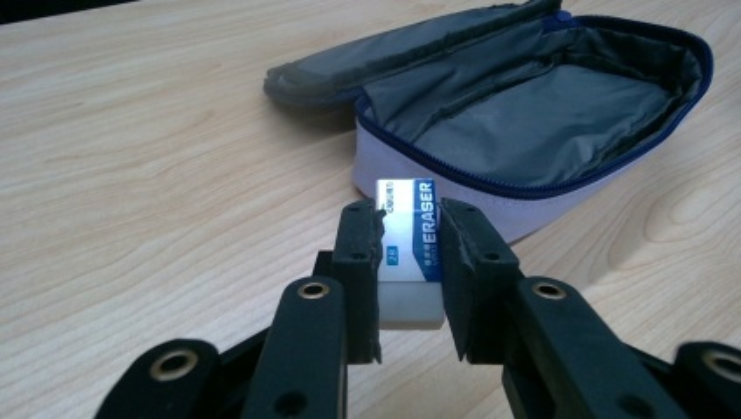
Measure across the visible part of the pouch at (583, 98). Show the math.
Real size ~ 20.4 cm
Edge pixels: (356, 162), (712, 62)
Size in pixels = sqrt((712 - 356)**2 + (162 - 62)**2) = 370 px
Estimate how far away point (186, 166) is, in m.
0.221
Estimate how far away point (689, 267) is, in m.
0.176
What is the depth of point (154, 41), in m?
0.330
